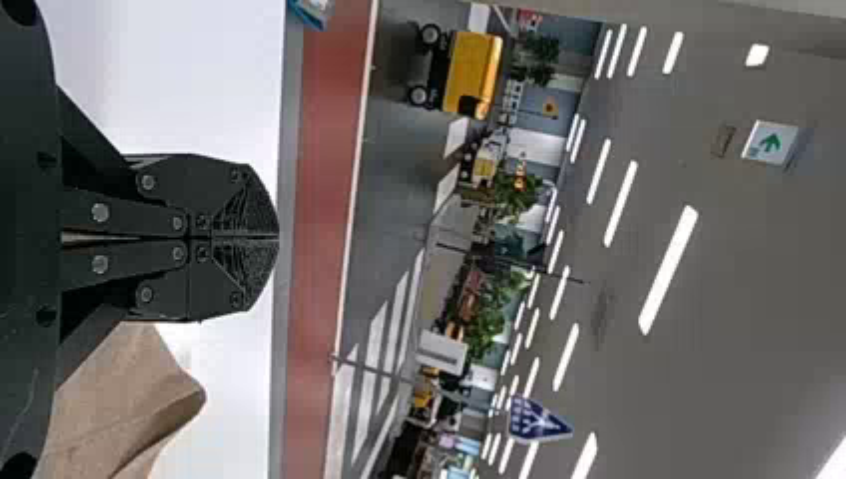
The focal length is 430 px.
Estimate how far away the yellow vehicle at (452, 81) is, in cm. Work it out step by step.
Real size ≈ 68.3 cm
Edge pixels: (447, 110), (462, 32)
Apparent size = sqrt((462 - 447)^2 + (110 - 32)^2) = 79 px
Distance from the camera = focal length * real size / apparent size = 430 * 68.3 / 79 = 371.8 cm
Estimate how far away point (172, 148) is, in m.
0.44
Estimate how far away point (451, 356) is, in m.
7.85
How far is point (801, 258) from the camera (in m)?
2.28
